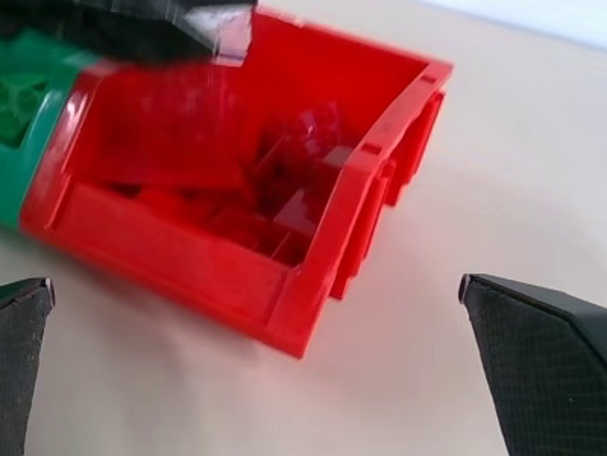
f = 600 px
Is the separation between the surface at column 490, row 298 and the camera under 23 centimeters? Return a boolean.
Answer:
true
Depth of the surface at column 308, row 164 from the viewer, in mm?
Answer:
281 millimeters
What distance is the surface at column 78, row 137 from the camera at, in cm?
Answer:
21.8 centimeters
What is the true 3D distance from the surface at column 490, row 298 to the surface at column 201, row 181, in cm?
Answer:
16.2 centimeters
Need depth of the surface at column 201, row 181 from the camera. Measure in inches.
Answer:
9.5 inches
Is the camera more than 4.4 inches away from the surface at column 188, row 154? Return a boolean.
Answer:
true
